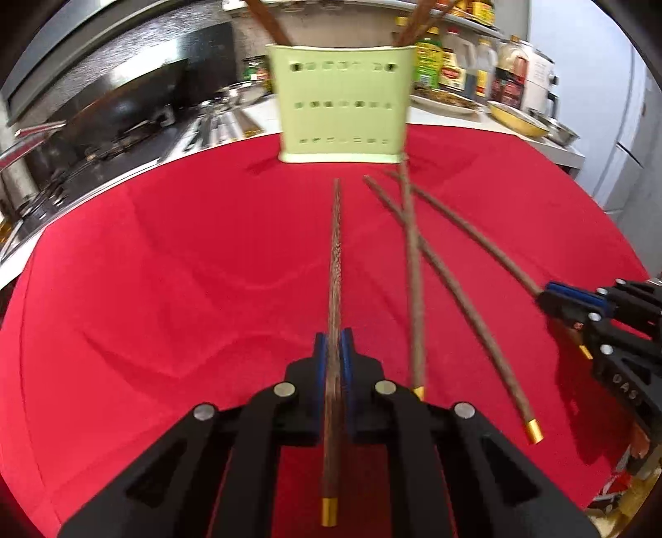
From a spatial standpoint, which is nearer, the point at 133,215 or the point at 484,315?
the point at 484,315

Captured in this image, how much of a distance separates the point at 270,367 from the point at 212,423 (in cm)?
6.7

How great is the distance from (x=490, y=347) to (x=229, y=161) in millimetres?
319

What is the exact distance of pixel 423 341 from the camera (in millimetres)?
131

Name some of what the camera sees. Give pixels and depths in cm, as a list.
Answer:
- red tablecloth [166,269]: 16.9 cm
- green perforated utensil holder [341,108]: 20.9 cm

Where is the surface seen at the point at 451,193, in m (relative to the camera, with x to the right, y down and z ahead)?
(0.118, -0.083, 0.220)

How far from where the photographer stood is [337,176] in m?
0.236

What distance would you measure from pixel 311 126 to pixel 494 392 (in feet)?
0.890

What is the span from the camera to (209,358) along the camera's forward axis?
12.8 cm

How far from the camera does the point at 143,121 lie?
1.183ft

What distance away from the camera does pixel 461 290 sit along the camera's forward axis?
148mm

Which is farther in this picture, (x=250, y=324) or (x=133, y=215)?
(x=133, y=215)

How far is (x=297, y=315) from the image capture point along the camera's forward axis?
0.146m

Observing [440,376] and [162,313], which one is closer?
[440,376]

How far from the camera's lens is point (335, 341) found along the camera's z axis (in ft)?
0.419

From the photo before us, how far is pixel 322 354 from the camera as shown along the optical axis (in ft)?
0.331

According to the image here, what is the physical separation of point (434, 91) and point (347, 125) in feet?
1.442

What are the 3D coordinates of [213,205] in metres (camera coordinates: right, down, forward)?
(-0.110, -0.068, 0.215)
